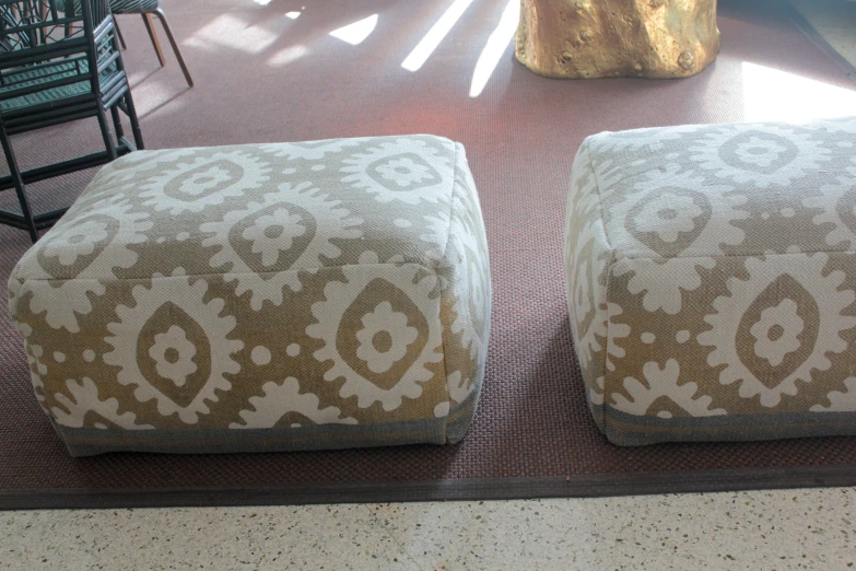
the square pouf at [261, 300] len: 2.2 ft
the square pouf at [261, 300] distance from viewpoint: 5.4 ft
